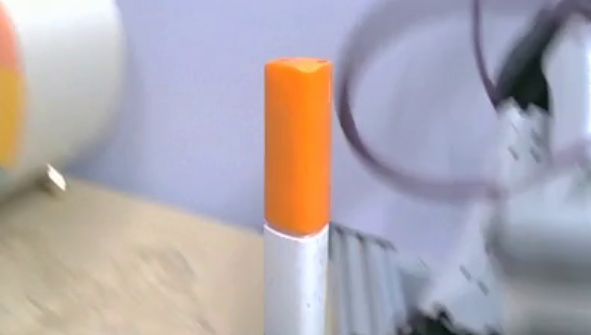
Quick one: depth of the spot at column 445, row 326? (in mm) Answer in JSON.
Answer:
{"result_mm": 507}
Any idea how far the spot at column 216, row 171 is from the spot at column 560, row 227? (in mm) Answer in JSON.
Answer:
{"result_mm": 630}
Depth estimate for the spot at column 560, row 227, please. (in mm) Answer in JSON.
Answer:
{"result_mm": 198}
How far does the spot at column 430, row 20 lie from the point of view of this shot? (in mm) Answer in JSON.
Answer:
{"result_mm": 703}
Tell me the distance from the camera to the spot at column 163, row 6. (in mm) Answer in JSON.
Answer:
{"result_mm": 702}
